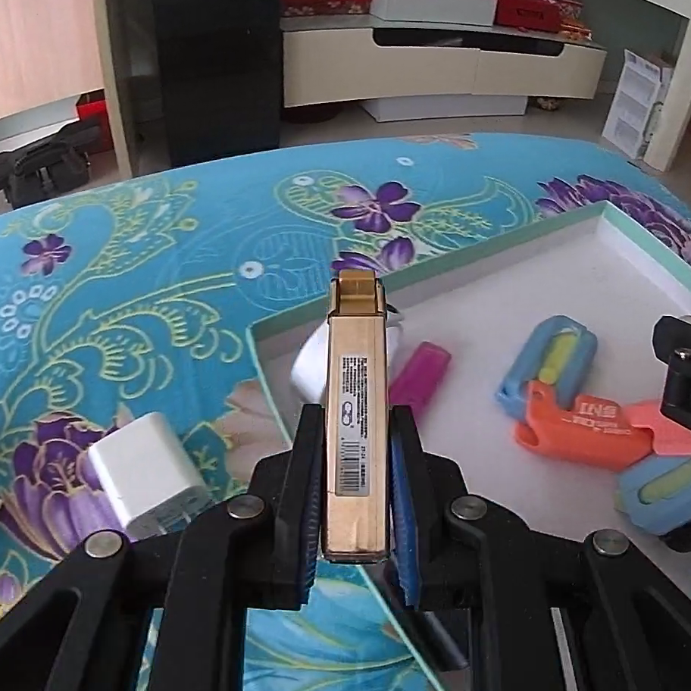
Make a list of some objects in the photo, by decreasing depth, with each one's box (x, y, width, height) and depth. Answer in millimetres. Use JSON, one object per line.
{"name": "blue plastic toy", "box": [495, 315, 103, 106], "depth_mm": 232}
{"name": "white power adapter", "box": [88, 411, 124, 129], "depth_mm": 170}

